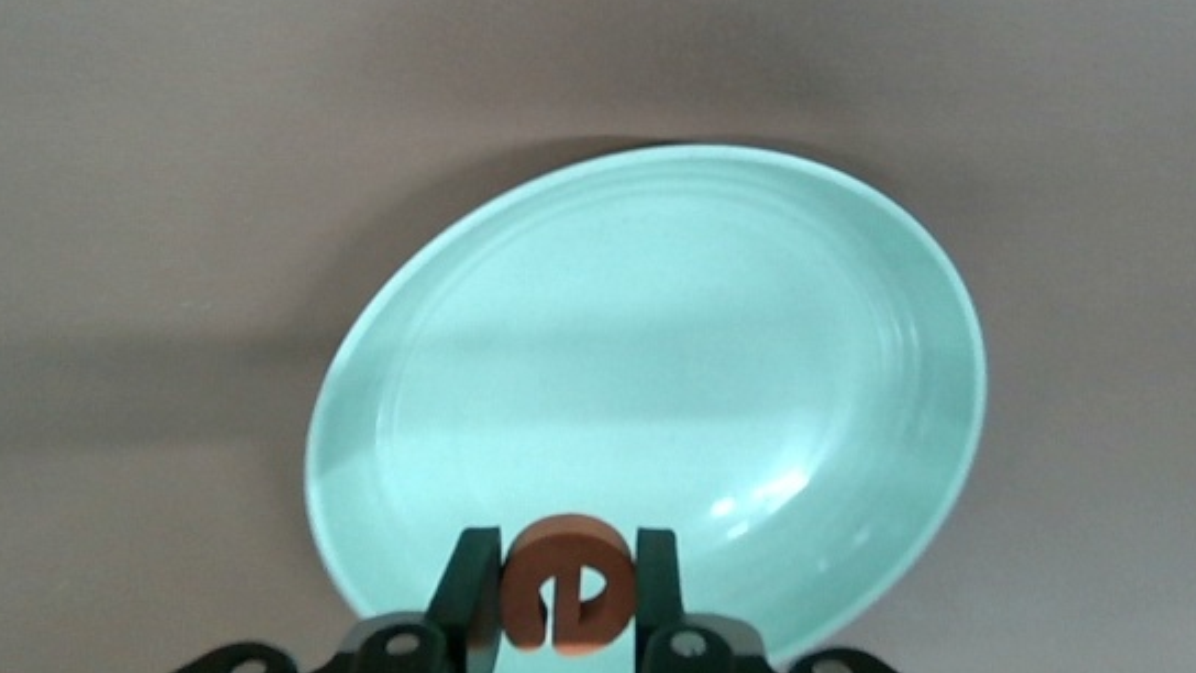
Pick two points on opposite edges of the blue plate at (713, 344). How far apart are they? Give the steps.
Real size ≈ 18.8 cm
Edge pixels: (337, 358), (978, 426)
Size in pixels = √((978 − 337)² + (426 − 358)²) = 645 px
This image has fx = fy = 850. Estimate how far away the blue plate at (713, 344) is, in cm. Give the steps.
Distance = focal length × real size ÷ size in pixels = 850 × 18.8 ÷ 645 = 24.8 cm
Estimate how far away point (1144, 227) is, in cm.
26.9
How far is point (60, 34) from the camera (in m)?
0.192
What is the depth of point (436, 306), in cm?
22.5
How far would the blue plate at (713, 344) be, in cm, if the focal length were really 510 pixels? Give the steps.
Distance = focal length × real size ÷ size in pixels = 510 × 18.8 ÷ 645 = 14.9 cm
